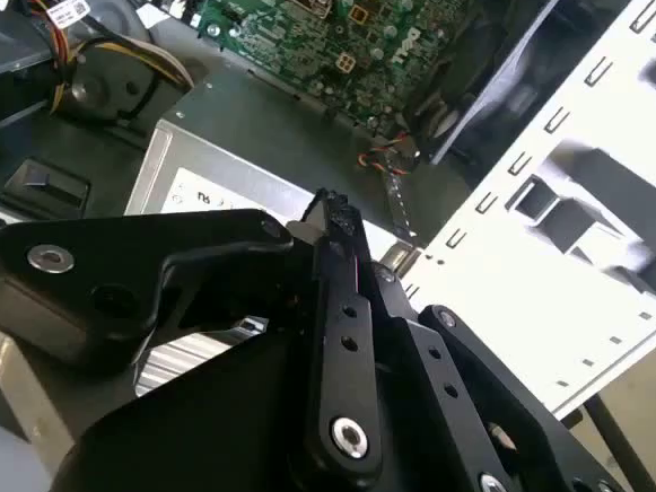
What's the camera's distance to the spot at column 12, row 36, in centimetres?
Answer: 26.4 centimetres
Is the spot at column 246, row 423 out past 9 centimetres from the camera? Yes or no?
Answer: no
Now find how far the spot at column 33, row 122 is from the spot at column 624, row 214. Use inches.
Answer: 16.6 inches
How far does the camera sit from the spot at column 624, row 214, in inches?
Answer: 12.5 inches
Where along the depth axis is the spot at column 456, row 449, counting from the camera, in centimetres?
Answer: 6.8 centimetres
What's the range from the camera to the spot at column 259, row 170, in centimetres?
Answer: 21.2 centimetres
